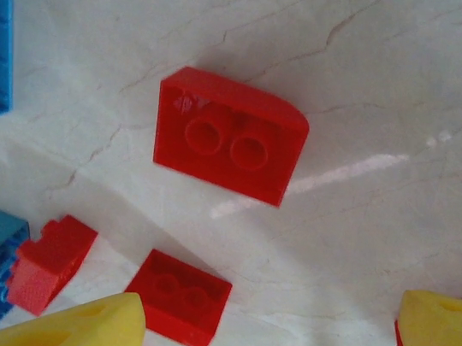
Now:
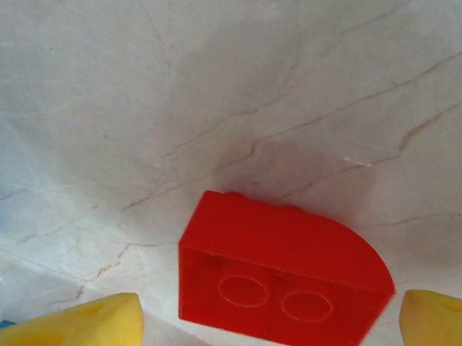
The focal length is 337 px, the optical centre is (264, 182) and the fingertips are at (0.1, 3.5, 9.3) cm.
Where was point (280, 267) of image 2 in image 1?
[232, 105]
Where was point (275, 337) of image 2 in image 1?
[224, 184]
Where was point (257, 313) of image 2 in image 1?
[211, 160]
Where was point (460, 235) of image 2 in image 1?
[371, 124]
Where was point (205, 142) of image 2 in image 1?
[190, 29]
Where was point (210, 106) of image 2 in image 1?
out of view
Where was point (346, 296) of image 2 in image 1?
[274, 143]
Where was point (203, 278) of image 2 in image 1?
[172, 126]
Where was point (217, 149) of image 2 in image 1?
[199, 36]
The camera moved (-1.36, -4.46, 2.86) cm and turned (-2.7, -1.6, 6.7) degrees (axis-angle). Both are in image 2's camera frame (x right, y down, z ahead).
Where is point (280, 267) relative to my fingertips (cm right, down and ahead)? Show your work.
Match in image 1: (232, 105)
Lens distortion: small
Corrected for the turn = (232, 105) rotated by (2.7, 1.6, -6.7) degrees = (231, 92)
Disparity in y = 92 − 267 = -175 px
Pixels from centre = 92 − 182 = -90 px
Depth = (focal length × move down − pixels from centre × move ahead) / disparity = (337 × (-4.46) − (-90) × 2.86) / (-175) = (-1503.02 − (-257.4)) / (-175) = -1245.62 / (-175) = 7.1 cm
Right of the camera = (x − centre x) × depth / focal length = (280 − 264) × 7.1 / 337 = 0.3 cm
Down from the camera = (y − centre y) × depth / focal length = (267 − 182) × 7.1 / 337 = 1.8 cm
From the fingertips = (right, down, depth) − fingertips = (0.3, 1.8, 7.1) − (0.1, 3.5, 9.3) = (0.2, -1.7, -2.2) cm
Is that point where the fingertips would close? no
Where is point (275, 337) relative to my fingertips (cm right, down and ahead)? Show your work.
Match in image 1: (224, 184)
Lens distortion: small
Corrected for the turn = (224, 184) rotated by (2.7, 1.6, -6.7) degrees = (233, 172)
Disparity in y = 172 − 337 = -165 px
Pixels from centre = 172 − 182 = -10 px
Depth = (focal length × move down − pixels from centre × move ahead) / disparity = (337 × (-4.46) − (-10) × 2.86) / (-165) = (-1503.02 − (-28.6)) / (-165) = -1474.42 / (-165) = 8.9 cm
Right of the camera = (x − centre x) × depth / focal length = (275 − 264) × 8.9 / 337 = 0.3 cm
Down from the camera = (y − centre y) × depth / focal length = (337 − 182) × 8.9 / 337 = 4.1 cm
From the fingertips = (right, down, depth) − fingertips = (0.3, 4.1, 8.9) − (0.1, 3.5, 9.3) = (0.2, 0.6, -0.4) cm
Is that point where the fingertips would close? yes
